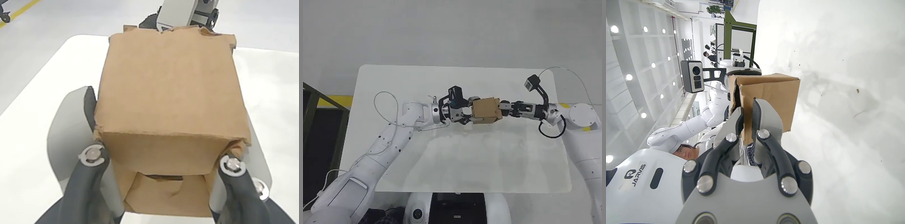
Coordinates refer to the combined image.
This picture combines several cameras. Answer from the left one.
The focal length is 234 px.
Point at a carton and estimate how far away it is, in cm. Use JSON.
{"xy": [170, 91], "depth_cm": 10.6}
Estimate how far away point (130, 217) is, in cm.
25.8
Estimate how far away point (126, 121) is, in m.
0.097
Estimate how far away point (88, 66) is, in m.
0.470
